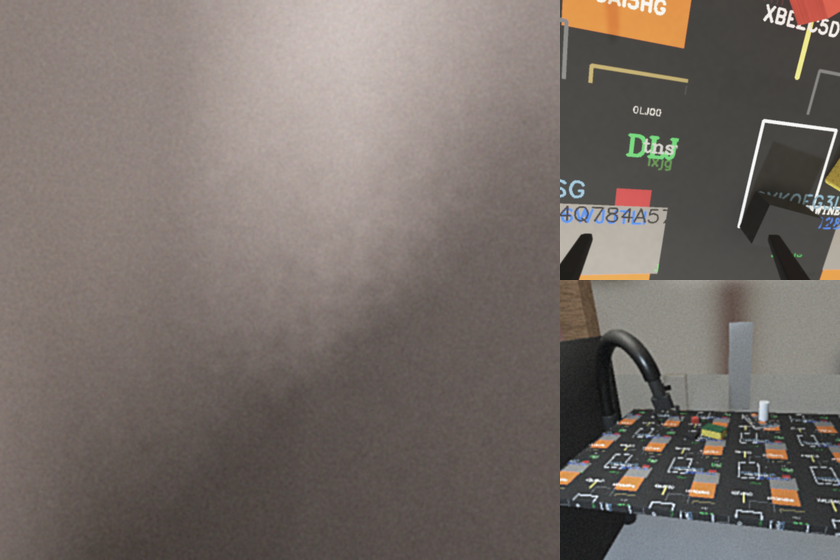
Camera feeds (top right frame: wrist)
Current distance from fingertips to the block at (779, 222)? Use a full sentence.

Distance from the claw tips to the block at (779, 222) is estimated at 96 millimetres.

